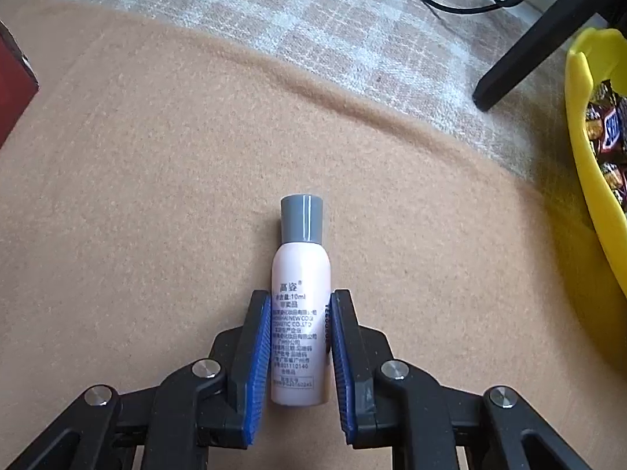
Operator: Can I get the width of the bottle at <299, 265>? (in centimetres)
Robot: The bottle at <299, 265>: about 1.8 cm.
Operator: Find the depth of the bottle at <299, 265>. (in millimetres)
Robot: Estimated at 115 mm.
